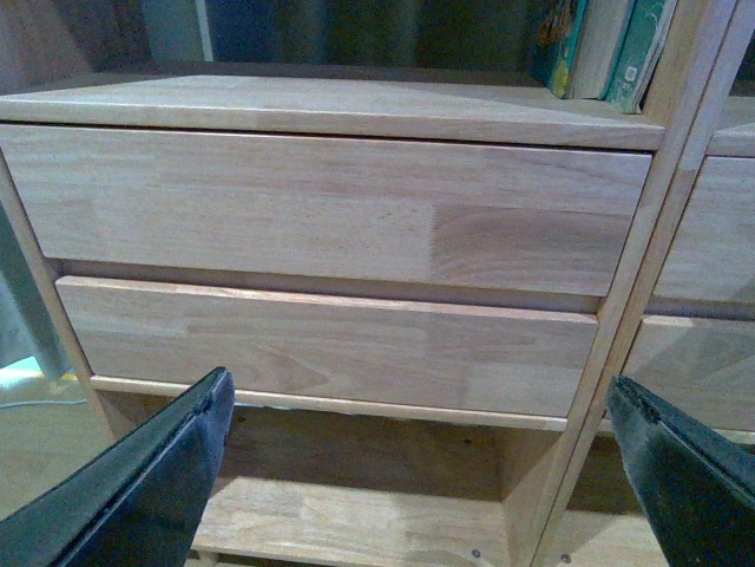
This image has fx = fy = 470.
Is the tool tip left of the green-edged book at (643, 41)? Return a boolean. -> true
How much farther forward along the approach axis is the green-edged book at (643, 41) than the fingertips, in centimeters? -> Looks like 34.8 cm.
